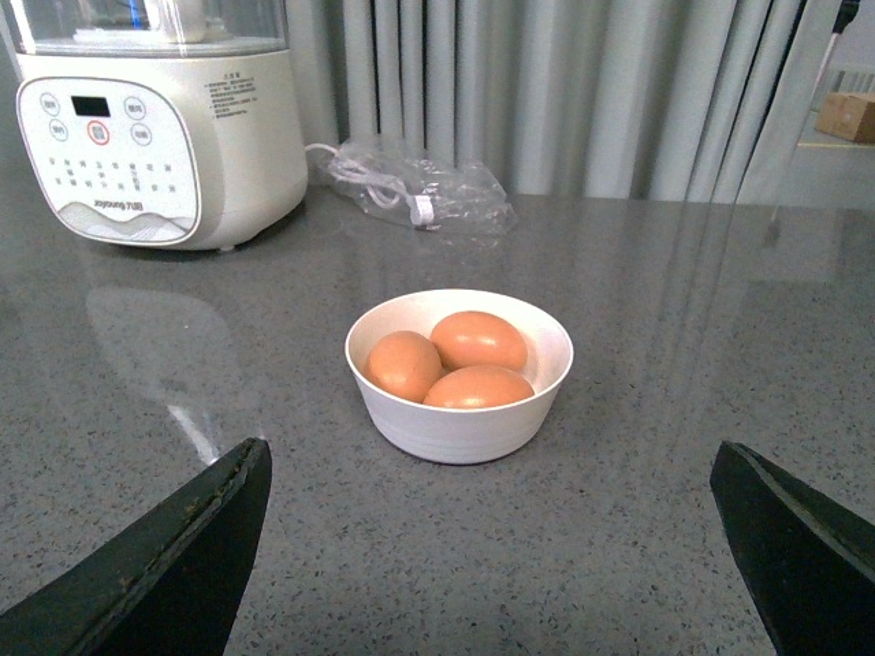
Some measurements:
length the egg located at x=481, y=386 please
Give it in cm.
I'd put the egg located at x=481, y=386 at 4.8 cm.
